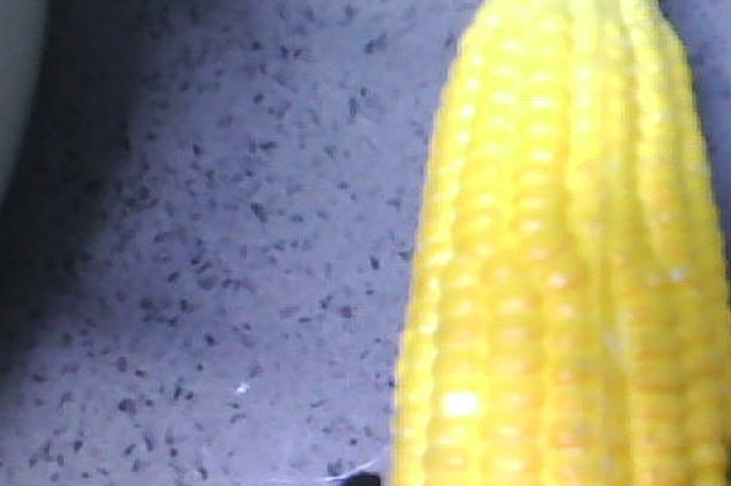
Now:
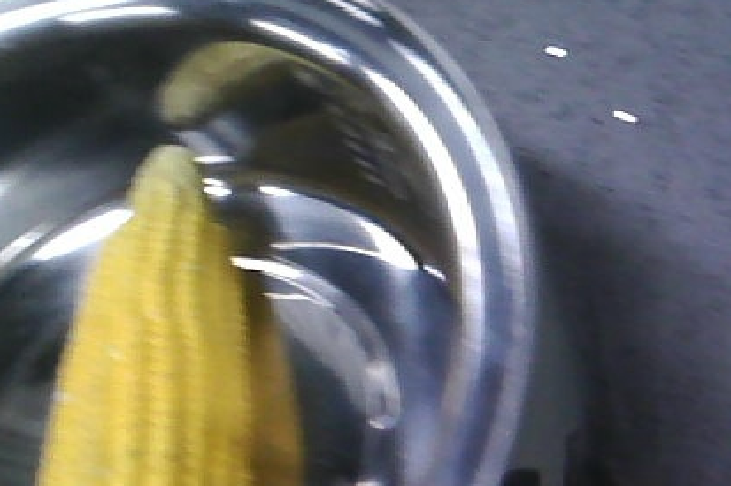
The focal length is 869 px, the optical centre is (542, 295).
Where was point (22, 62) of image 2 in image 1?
out of view
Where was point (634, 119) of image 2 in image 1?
out of view
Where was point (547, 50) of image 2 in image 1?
out of view
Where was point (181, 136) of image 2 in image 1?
out of view
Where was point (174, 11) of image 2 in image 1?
out of view
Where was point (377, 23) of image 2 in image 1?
out of view
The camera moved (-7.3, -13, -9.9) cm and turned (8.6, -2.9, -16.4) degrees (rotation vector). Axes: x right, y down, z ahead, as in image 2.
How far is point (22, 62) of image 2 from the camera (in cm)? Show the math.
Match in image 1: out of view, so can't triangulate
Estimated depth ≈ 24.1 cm
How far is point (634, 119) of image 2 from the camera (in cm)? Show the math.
Match in image 1: out of view, so can't triangulate
Estimated depth ≈ 35.1 cm
